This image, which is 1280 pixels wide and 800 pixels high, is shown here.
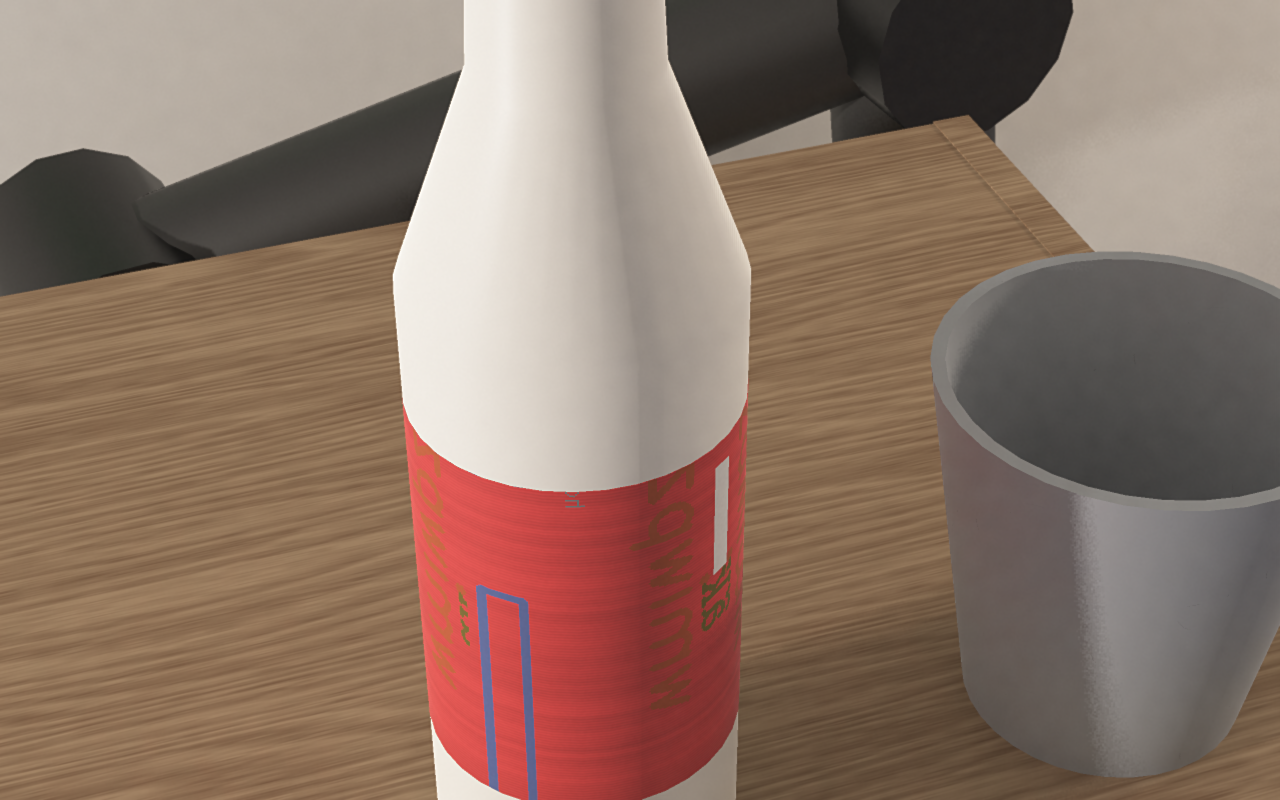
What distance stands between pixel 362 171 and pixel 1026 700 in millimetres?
365

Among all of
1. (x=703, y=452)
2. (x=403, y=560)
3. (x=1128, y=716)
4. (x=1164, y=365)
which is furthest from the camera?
(x=403, y=560)

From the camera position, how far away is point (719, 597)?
396mm

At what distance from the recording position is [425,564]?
1.299 ft

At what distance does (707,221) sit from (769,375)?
0.228 meters

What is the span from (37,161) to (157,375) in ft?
0.782

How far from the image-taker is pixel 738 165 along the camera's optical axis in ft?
2.189

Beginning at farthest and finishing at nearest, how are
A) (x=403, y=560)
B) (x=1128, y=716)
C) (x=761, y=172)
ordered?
(x=761, y=172) > (x=403, y=560) > (x=1128, y=716)

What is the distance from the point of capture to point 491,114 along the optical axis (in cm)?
34.2

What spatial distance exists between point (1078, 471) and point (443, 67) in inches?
21.27

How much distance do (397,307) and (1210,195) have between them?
34.72 inches

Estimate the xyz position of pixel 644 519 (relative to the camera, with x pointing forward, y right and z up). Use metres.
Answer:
(0.371, 0.001, -0.020)

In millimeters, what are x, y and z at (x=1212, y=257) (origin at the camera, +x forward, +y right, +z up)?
(1203, 308, 77)

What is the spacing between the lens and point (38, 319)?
60.5cm

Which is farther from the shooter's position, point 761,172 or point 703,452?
point 761,172

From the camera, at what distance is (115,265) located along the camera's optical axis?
0.738 metres

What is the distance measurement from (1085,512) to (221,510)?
22.3 centimetres

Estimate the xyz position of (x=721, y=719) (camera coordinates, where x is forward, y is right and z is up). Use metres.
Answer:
(0.416, 0.015, -0.060)

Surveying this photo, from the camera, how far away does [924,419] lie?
0.567 metres

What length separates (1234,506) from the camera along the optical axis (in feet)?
1.342

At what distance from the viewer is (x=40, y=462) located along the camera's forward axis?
55.5cm

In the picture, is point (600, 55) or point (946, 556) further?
point (946, 556)
